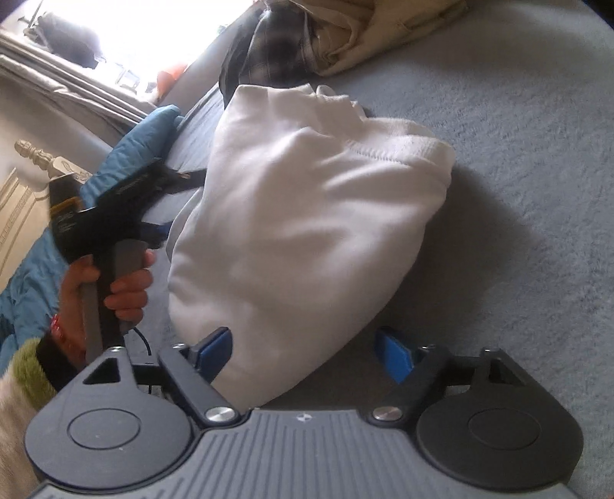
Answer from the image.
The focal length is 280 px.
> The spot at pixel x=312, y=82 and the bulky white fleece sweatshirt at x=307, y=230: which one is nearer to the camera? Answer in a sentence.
Of the bulky white fleece sweatshirt at x=307, y=230 and the spot at pixel x=312, y=82, the one nearer the lens is the bulky white fleece sweatshirt at x=307, y=230.
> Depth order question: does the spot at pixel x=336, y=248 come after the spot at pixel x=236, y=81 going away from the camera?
nope
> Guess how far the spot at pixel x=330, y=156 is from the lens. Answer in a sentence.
The spot at pixel x=330, y=156 has a depth from the camera of 17.6 centimeters.
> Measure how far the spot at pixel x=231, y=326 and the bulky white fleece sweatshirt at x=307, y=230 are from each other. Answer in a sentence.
The distance separating the spot at pixel x=231, y=326 and the bulky white fleece sweatshirt at x=307, y=230 is roughly 7.6 centimeters.
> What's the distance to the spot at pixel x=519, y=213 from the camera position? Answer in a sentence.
Seen from the camera, the spot at pixel x=519, y=213 lies at a depth of 12.1 centimeters.
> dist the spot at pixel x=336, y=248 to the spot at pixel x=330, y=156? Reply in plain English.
Straight-line distance, the spot at pixel x=336, y=248 to the spot at pixel x=330, y=156: 6.6 centimeters.
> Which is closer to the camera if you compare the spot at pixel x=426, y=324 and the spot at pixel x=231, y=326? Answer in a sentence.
Comparing the spot at pixel x=426, y=324 and the spot at pixel x=231, y=326, the smaller distance from the camera belongs to the spot at pixel x=426, y=324.
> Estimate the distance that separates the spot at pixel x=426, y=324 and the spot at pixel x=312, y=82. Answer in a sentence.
The distance from the spot at pixel x=426, y=324 to the spot at pixel x=312, y=82 is 33.0 centimeters.
